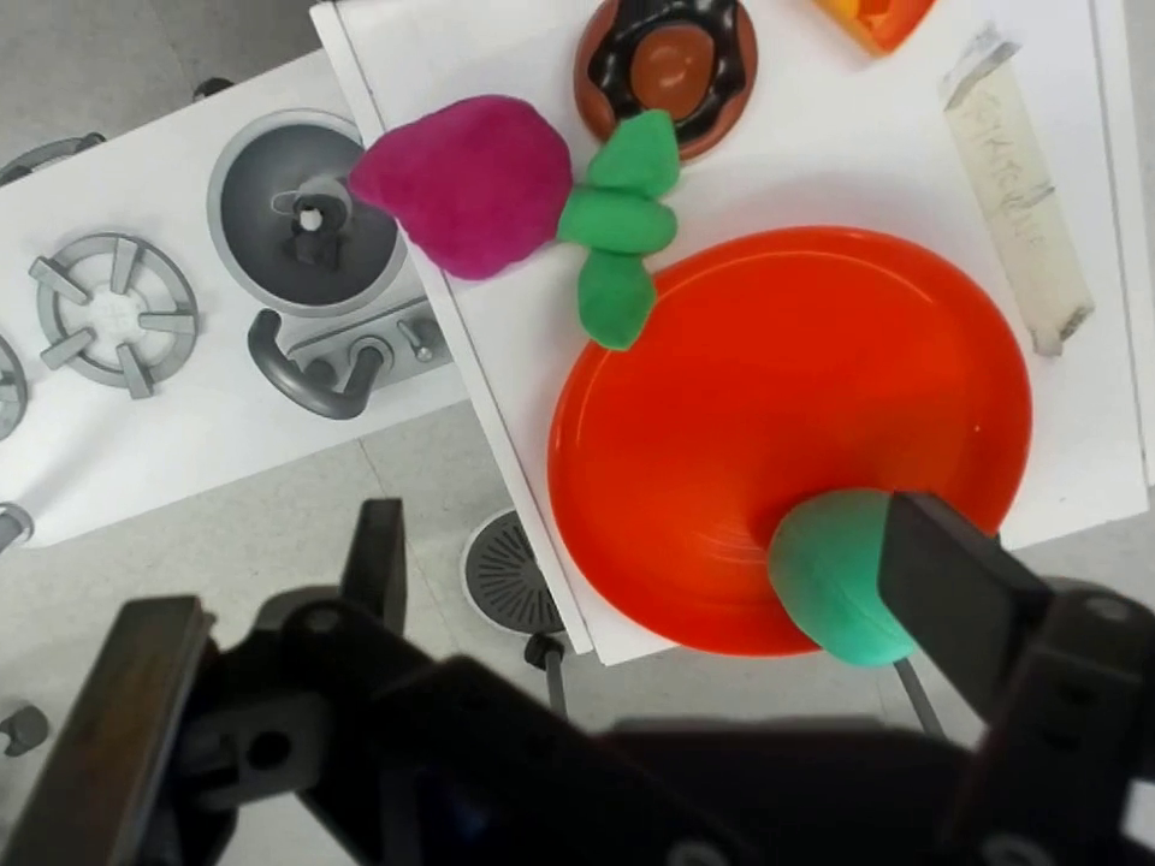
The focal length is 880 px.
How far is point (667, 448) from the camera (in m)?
0.358
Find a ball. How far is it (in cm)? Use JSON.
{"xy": [828, 577], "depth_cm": 32.5}
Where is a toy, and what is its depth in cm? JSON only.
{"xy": [473, 185], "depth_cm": 28.3}
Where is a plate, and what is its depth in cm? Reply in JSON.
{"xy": [744, 409], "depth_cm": 35.0}
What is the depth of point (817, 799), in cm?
8.6
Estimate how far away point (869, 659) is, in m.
0.333
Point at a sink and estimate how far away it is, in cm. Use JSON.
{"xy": [308, 218], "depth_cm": 73.1}
